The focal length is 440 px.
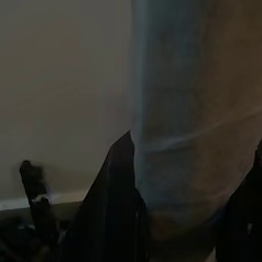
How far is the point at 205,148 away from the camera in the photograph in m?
0.062

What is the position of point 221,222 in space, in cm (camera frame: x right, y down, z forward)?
(1.5, 1.5, 7.4)

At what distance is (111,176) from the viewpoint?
74 millimetres

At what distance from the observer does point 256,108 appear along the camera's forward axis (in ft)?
0.205

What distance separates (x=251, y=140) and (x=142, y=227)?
0.021 metres

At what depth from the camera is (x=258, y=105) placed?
62 mm

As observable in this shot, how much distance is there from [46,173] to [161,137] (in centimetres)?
57.9

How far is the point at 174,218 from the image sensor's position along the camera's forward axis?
0.073 meters

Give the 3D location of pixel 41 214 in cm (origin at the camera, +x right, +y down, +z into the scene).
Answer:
(-13.1, 12.1, 66.4)

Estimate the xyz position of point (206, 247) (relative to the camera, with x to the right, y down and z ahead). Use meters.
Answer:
(0.014, 0.021, 0.081)

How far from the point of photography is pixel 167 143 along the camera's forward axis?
63 millimetres

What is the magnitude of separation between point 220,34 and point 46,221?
642 millimetres

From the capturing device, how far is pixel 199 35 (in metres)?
0.065

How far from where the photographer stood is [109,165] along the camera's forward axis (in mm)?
77

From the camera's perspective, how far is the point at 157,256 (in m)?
0.084
